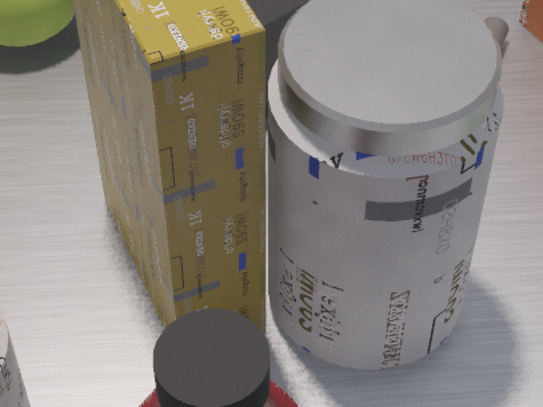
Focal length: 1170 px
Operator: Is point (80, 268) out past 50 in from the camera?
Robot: no
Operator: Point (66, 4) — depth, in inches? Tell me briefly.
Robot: Looks like 22.9 in.
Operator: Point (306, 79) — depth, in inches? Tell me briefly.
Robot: Maybe 15.2 in.
